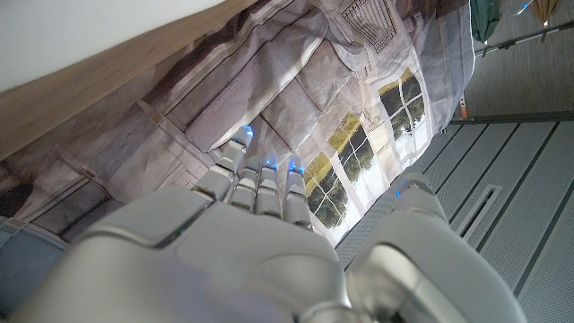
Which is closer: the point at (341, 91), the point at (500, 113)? the point at (341, 91)
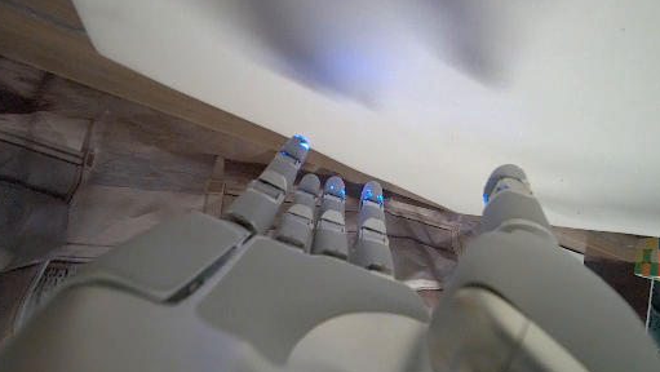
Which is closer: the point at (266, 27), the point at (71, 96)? the point at (266, 27)
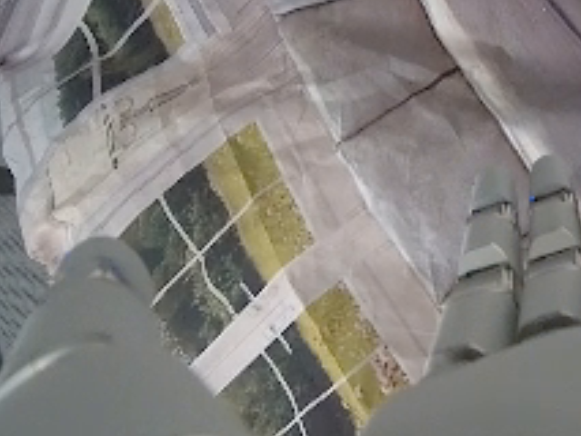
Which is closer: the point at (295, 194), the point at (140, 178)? the point at (295, 194)
